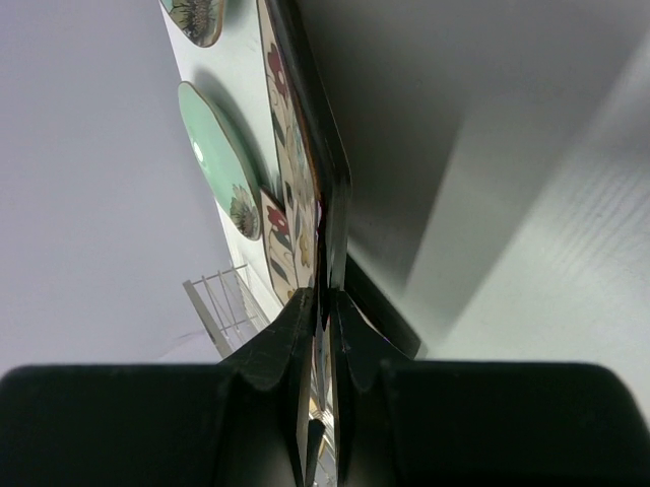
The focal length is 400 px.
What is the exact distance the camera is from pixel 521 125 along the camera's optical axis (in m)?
0.140

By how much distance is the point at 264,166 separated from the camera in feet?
1.291

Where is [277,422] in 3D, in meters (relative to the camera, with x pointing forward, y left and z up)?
(0.064, 0.007, -0.029)

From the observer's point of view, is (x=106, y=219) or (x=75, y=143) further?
(x=106, y=219)

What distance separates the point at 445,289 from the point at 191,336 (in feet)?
3.100

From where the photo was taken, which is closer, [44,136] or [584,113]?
[584,113]

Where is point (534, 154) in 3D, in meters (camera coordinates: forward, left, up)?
(0.141, -0.076, 0.031)

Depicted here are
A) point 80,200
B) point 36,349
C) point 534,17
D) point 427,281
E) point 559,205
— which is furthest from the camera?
point 36,349

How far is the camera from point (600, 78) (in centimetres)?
11.2

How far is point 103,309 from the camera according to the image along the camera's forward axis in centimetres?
77.4

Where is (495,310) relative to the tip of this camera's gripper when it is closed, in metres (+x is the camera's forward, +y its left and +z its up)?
(0.051, -0.087, -0.014)

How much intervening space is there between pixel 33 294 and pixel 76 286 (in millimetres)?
64

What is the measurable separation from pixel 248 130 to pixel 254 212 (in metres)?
0.120

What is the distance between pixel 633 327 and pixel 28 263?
2.369ft

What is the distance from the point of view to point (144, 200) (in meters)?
0.657

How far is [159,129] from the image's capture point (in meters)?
0.586

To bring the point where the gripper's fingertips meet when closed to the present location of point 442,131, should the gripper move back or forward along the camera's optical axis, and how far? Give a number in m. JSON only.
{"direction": "forward", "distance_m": 0.024}

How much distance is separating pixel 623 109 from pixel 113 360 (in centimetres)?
102.5

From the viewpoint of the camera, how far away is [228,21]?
30.8 cm

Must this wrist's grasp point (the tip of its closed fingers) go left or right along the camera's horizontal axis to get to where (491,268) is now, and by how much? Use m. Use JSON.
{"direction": "right", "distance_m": 0.080}

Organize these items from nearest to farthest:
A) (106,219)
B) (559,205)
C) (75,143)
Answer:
1. (559,205)
2. (75,143)
3. (106,219)

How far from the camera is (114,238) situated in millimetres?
673

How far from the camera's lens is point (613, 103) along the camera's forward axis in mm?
112

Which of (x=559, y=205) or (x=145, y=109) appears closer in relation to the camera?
(x=559, y=205)

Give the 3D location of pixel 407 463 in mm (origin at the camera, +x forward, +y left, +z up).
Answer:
(35, -8, -19)

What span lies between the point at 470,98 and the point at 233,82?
0.865 feet

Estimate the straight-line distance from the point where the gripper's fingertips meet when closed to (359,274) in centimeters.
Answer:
17.7
